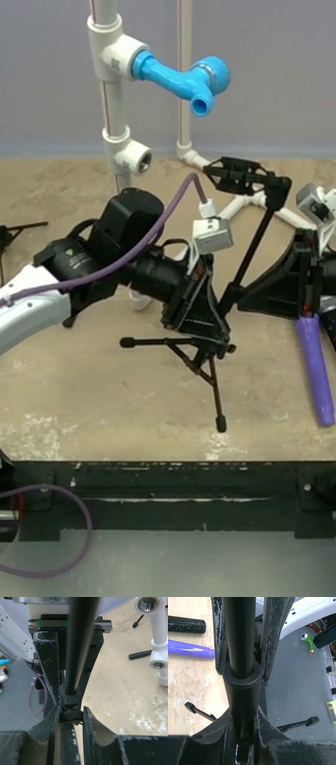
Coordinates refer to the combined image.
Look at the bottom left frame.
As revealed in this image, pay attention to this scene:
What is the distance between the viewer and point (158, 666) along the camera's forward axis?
333mm

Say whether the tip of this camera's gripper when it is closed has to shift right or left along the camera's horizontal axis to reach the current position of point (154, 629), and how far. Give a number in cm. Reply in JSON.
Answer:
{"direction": "right", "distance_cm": 14.2}

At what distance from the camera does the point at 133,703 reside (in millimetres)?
456

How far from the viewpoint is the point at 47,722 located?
0.309 feet

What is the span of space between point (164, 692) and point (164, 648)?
0.17 metres

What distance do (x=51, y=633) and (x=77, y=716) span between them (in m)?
0.07

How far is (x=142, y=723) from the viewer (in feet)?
1.37

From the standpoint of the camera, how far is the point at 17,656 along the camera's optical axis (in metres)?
0.88

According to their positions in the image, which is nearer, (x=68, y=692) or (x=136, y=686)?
(x=68, y=692)

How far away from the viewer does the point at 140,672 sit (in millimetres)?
498

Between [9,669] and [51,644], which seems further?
[9,669]

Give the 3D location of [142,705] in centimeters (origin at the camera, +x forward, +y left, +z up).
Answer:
(44.3, -16.6, -6.9)

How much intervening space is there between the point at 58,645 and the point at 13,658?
0.82 meters

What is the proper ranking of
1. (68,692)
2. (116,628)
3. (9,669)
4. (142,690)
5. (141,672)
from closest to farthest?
(68,692) < (142,690) < (141,672) < (116,628) < (9,669)

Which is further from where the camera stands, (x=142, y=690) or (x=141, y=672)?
(x=141, y=672)

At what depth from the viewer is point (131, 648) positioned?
564 millimetres

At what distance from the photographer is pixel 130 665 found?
530 mm

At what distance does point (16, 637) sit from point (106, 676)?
327 mm

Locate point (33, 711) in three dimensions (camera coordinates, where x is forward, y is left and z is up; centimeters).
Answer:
(60.0, 20.3, -12.2)

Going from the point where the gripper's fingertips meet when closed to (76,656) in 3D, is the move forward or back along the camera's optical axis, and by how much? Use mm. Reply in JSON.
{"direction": "back", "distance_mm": 78}

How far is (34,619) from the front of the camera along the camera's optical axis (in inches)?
5.36

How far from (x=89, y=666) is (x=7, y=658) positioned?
849 millimetres

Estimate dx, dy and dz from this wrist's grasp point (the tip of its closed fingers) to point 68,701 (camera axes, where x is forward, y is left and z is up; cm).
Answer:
(-1.9, 0.2, 1.1)

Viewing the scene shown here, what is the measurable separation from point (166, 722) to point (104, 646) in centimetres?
36.2

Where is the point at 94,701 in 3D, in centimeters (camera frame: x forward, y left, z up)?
(51.4, -3.4, -7.0)

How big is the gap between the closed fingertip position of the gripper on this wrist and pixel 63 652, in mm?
60

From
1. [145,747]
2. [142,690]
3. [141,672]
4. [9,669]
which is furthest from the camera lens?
[9,669]
